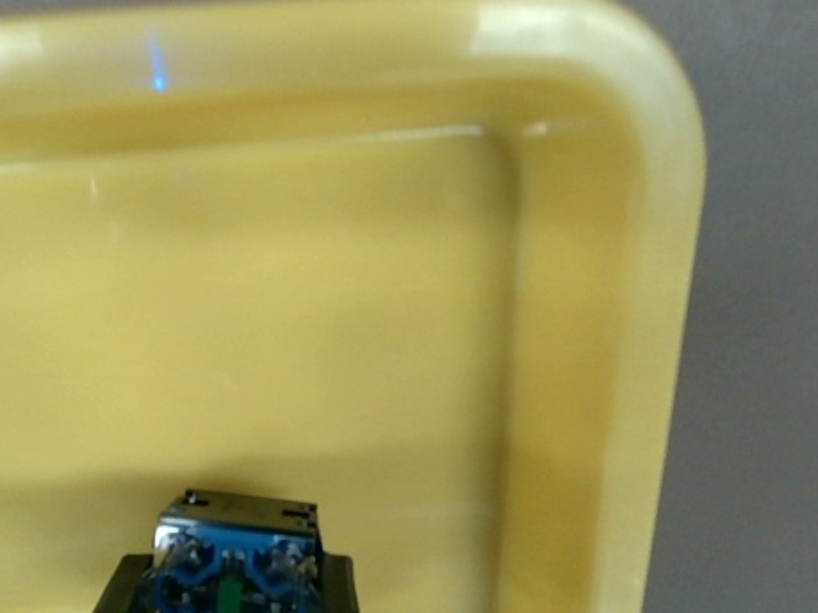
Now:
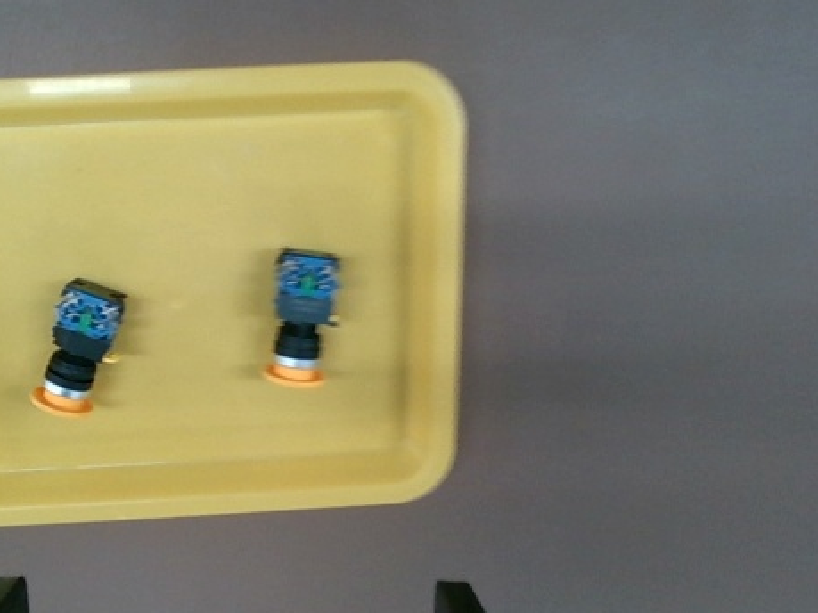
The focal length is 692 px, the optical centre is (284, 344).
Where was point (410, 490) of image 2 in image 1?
out of view
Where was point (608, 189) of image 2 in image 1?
out of view
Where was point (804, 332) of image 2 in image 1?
out of view
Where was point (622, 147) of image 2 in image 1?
out of view
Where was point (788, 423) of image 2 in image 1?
out of view
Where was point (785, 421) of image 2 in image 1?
out of view
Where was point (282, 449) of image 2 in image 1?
out of view
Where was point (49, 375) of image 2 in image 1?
out of view
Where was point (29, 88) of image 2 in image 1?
out of view
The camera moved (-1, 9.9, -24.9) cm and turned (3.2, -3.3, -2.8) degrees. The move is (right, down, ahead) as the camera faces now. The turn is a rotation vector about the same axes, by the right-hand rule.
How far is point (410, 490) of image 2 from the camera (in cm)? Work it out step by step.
In image 1: out of view, so can't triangulate
Estimated depth ≈ 44.5 cm
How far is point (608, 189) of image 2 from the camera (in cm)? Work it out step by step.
In image 1: out of view, so can't triangulate
Estimated depth ≈ 41.7 cm
